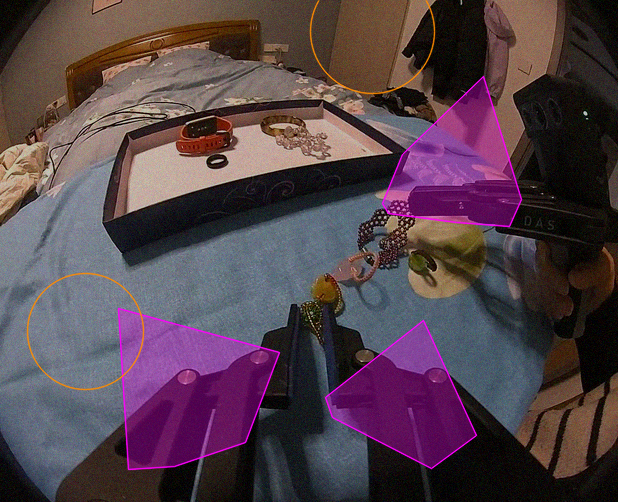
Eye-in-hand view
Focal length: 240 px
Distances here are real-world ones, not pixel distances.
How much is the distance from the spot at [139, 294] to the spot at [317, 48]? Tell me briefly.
Approximately 278.4 cm.

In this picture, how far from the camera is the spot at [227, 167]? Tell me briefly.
About 21.9 cm from the camera.

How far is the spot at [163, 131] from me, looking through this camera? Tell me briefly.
23.5 cm from the camera.

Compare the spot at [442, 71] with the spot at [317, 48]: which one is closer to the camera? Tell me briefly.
The spot at [442, 71].

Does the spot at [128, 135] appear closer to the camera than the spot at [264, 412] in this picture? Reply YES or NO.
NO

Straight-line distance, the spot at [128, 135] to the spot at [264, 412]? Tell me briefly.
32.7 cm or so.

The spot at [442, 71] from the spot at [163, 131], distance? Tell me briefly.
I'd say 163.2 cm.

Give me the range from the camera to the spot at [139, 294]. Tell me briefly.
That's 12.3 cm.

